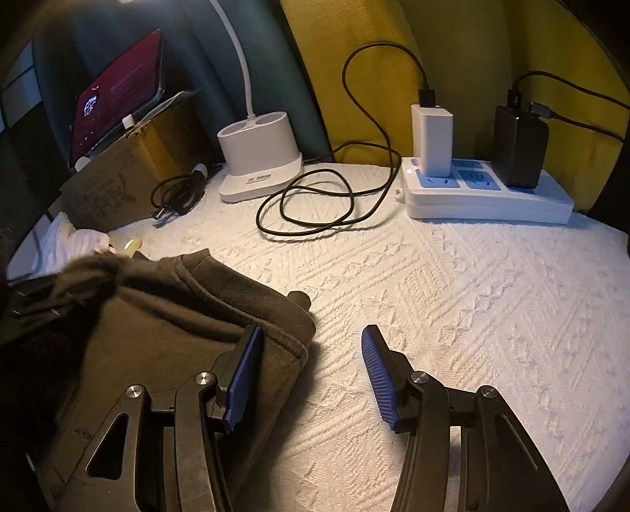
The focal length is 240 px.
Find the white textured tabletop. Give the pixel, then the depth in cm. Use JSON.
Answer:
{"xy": [453, 299], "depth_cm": 13.3}

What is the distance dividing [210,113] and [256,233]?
21.7 centimetres

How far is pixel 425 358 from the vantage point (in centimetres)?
11.4

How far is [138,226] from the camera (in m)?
0.292

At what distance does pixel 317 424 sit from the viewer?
0.336ft

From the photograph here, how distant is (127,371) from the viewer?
118 millimetres

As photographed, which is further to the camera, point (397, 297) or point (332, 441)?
point (397, 297)

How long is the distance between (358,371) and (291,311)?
0.047 m

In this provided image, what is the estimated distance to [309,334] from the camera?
12.6 cm

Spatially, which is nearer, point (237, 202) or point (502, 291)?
point (502, 291)

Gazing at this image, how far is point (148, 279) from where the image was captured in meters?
0.147

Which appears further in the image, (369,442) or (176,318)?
(176,318)

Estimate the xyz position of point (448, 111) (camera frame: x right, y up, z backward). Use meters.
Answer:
(0.128, 0.150, -0.167)

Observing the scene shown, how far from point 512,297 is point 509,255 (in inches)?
1.58

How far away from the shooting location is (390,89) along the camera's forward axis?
0.557 ft

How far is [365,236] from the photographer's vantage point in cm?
18.6

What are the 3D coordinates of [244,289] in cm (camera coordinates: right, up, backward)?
(-3.7, -1.0, -12.9)

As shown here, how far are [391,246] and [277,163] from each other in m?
0.182
